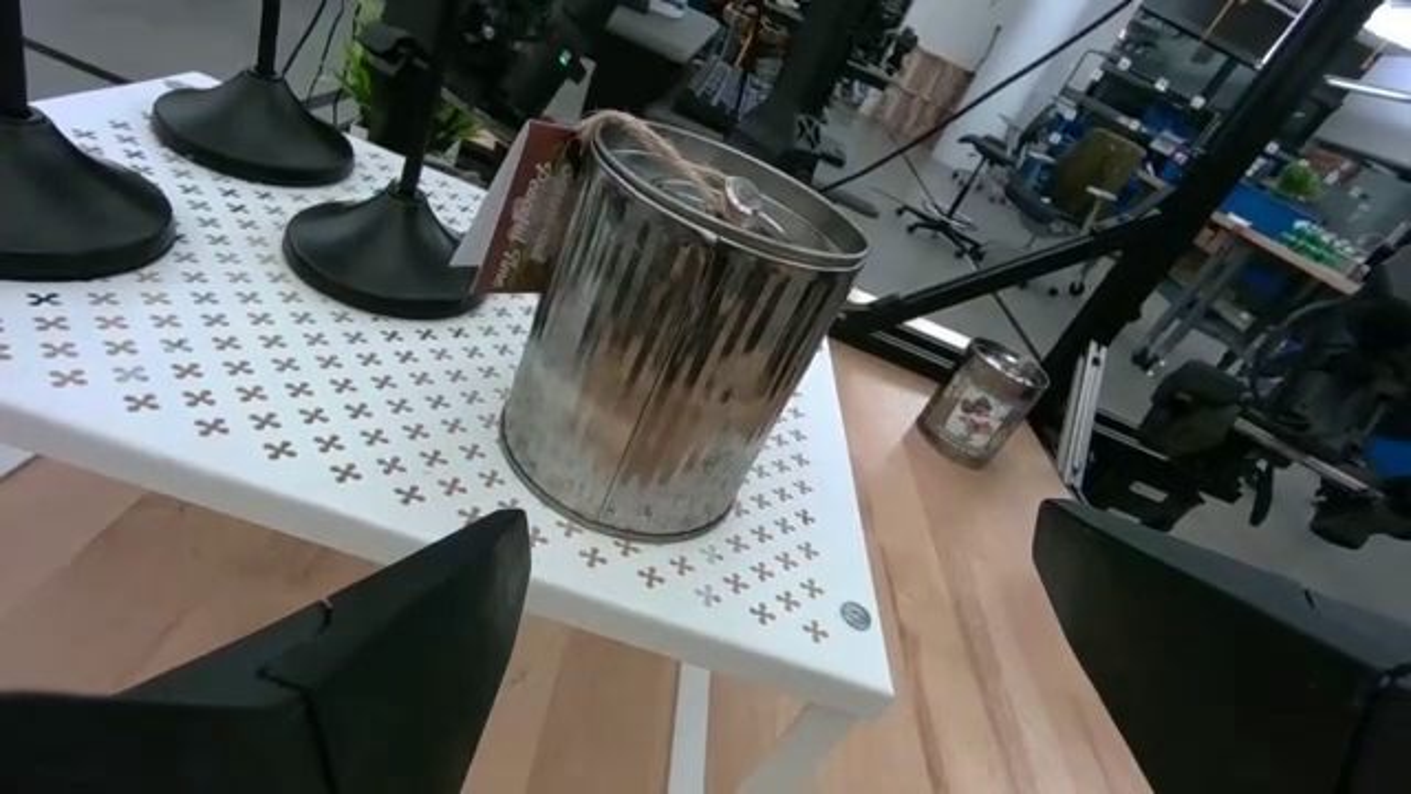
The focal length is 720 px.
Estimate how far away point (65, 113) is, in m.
0.250
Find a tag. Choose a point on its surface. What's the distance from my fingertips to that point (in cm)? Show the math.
Where the fingertips would meet: pixel (777, 530), depth: about 11.0 cm
Tag: pixel (512, 241), depth: about 19.0 cm
Forward = object depth - fingertip depth = 19.0 - 11.0 = 8.0 cm
Right of the fingertips: about -6.3 cm
Down from the fingertips: about -6.3 cm
Total distance = sqrt(forward^2 + right^2 + down^2) = sqrt(8.0^2 + (-6.3)^2 + (-6.3)^2) = 12.0 cm
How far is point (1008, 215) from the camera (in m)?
4.648
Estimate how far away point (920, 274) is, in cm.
344.5
